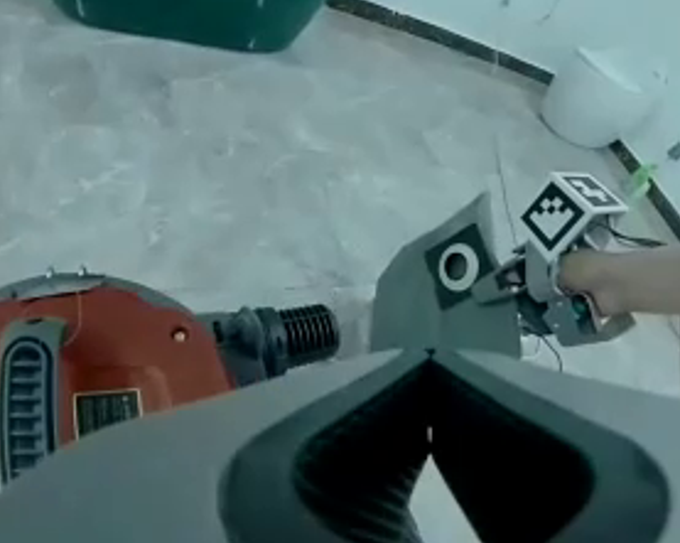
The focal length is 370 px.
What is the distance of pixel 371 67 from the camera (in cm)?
131.9

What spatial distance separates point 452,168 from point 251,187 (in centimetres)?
66.8

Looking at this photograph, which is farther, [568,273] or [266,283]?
[266,283]

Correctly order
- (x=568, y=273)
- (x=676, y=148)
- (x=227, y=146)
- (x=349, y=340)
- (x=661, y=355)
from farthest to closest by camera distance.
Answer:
(x=676, y=148) → (x=661, y=355) → (x=227, y=146) → (x=349, y=340) → (x=568, y=273)

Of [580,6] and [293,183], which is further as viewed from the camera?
[580,6]

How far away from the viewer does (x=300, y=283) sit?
785 millimetres

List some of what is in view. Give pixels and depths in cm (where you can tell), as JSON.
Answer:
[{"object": "vacuum", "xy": [23, 391]}, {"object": "bag", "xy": [450, 281], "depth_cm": 48.9}]

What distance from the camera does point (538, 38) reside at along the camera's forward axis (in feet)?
5.583

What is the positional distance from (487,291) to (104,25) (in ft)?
4.106

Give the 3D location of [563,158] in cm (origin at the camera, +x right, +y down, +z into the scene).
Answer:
(106.9, -51.1, 151.6)

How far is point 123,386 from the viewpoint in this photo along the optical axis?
216mm

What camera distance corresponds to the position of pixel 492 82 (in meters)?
1.684

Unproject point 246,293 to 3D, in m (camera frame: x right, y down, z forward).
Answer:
(-0.178, 0.045, 0.737)

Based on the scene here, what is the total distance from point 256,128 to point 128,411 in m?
0.873

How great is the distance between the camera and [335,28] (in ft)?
4.548

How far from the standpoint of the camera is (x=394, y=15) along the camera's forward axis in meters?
1.547

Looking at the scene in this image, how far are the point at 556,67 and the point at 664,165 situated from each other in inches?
38.04

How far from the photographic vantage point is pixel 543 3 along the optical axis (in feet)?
4.908
